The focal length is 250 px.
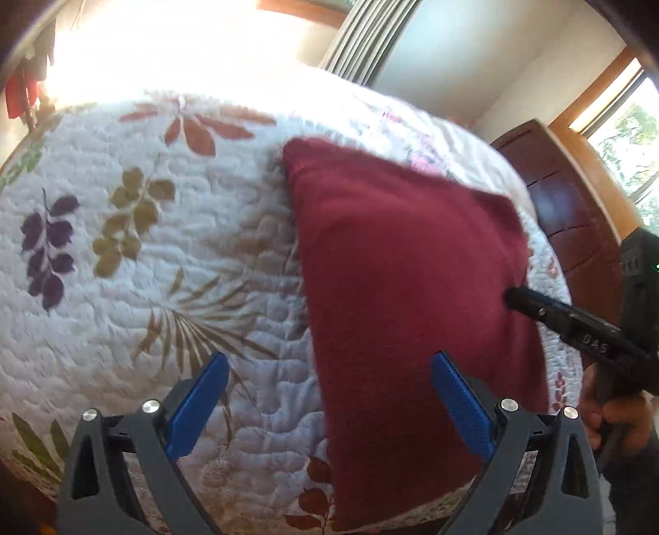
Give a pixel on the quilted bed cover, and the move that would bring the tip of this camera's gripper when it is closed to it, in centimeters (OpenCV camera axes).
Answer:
[144, 288], offset (-12.9, -2.9, 1.1)

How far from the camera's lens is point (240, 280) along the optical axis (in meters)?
0.176

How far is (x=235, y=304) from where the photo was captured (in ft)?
0.551

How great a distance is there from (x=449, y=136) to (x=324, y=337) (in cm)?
120.4

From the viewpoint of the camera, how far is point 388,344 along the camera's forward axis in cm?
12.8

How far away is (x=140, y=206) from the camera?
15.4 cm

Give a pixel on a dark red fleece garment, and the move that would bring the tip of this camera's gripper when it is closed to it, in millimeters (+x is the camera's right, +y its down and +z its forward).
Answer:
(412,268), offset (49, -42, 15)

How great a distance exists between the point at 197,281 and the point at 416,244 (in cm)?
15.1

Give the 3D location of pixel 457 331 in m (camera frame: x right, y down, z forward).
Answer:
(0.077, 0.031, 0.137)

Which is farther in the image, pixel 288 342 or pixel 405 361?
pixel 288 342

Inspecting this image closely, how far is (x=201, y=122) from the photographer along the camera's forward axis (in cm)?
19.9

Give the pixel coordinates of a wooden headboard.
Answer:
[568, 214]

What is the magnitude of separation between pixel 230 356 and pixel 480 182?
1.044 m

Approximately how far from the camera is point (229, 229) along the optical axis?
0.186 m

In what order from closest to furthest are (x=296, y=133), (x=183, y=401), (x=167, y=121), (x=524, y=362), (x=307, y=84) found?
(x=183, y=401)
(x=524, y=362)
(x=167, y=121)
(x=296, y=133)
(x=307, y=84)

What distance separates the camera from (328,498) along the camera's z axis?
0.135 metres

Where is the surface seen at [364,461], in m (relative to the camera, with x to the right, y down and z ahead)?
(0.019, 0.096, 0.108)

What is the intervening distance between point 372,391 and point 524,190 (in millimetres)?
1320

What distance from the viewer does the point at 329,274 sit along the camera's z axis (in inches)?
5.80

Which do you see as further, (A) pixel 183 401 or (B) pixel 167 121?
(B) pixel 167 121
